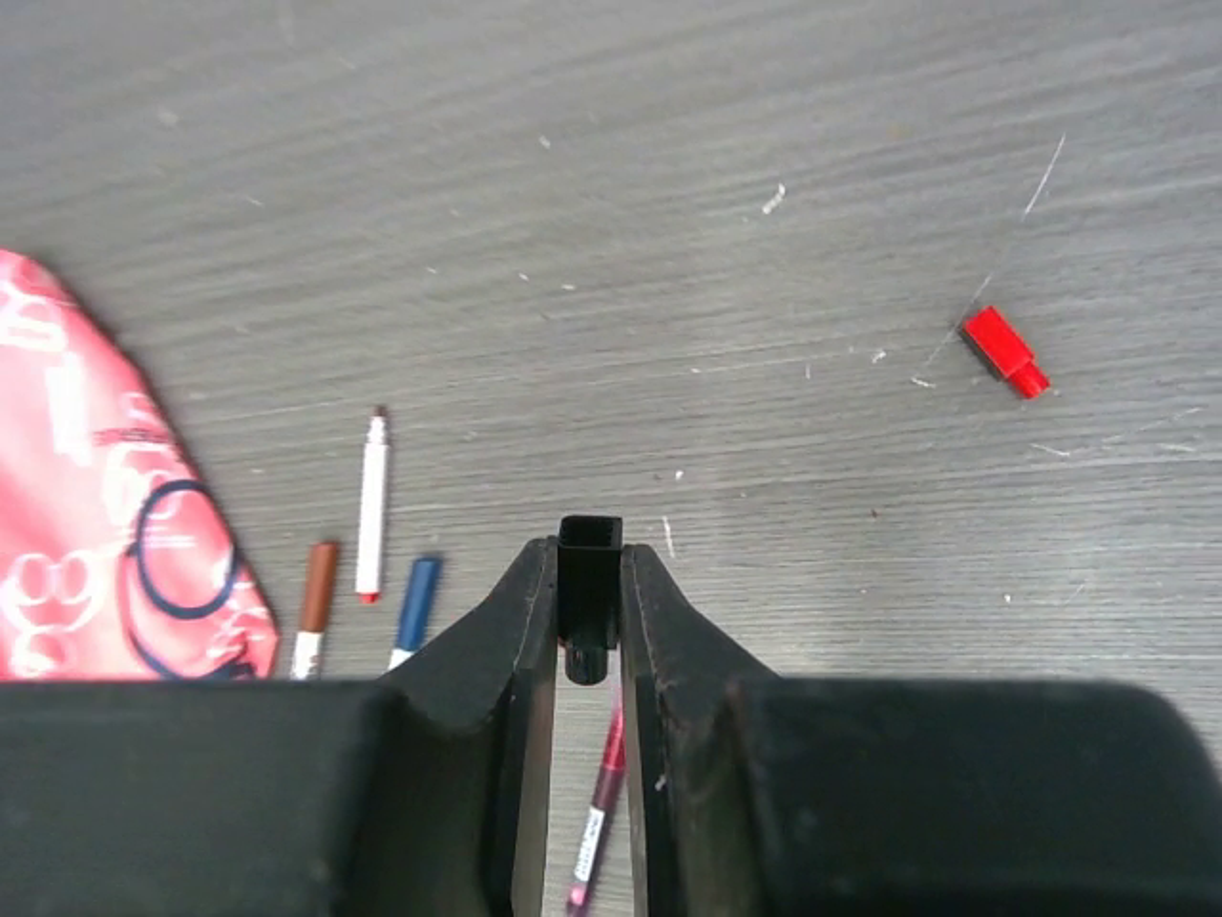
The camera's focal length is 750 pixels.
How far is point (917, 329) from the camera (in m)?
0.271
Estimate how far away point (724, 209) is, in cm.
29.4
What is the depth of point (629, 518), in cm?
30.4
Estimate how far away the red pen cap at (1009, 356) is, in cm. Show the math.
Physical size ≈ 3.3 cm
Endpoints: (976, 316), (1039, 392)
Apparent size = sqrt((1039 - 976)^2 + (392 - 316)^2) = 99 px
Distance = focal length * physical size / apparent size = 750 * 3.3 / 99 = 25.0 cm
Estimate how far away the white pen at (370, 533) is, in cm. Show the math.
Physical size ≈ 8.7 cm
Endpoints: (366, 602), (379, 408)
Apparent size = sqrt((379 - 366)^2 + (602 - 408)^2) = 194 px
Distance = focal length * physical size / apparent size = 750 * 8.7 / 194 = 33.6 cm
